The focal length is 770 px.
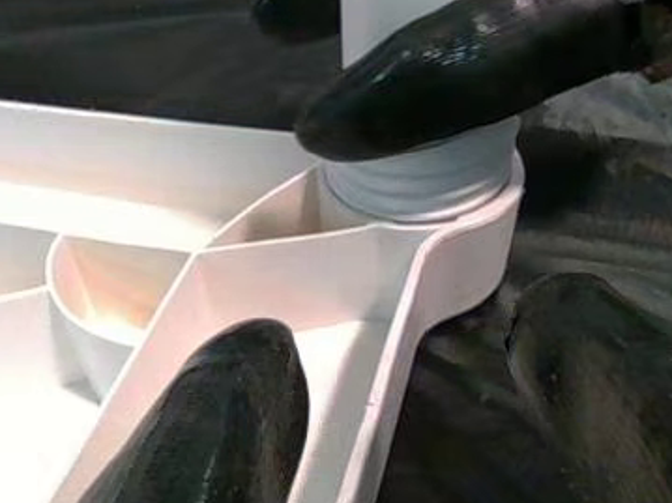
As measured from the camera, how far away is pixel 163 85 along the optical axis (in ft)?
0.947

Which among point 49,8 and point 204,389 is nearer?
point 204,389

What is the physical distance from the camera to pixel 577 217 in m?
0.230

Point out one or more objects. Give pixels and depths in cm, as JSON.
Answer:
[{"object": "corner socket", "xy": [422, 199], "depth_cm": 18.2}]

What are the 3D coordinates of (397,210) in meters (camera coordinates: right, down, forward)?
(0.015, -0.010, 0.183)

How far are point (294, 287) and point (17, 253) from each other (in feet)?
0.249

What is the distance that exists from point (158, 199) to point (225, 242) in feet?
0.206

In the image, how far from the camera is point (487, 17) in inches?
6.29

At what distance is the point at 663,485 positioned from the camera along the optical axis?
0.066 metres

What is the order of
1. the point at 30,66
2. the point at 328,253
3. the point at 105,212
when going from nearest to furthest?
the point at 328,253, the point at 105,212, the point at 30,66

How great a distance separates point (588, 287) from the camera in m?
0.094

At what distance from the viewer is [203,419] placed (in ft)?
0.236

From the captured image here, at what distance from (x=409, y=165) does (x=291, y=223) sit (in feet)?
0.115

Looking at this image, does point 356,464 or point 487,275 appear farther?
point 487,275

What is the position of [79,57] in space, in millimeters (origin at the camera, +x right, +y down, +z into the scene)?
(-104, -79, 309)

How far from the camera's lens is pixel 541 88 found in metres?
0.168

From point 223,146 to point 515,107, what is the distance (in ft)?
0.286

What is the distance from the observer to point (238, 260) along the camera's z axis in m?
0.167
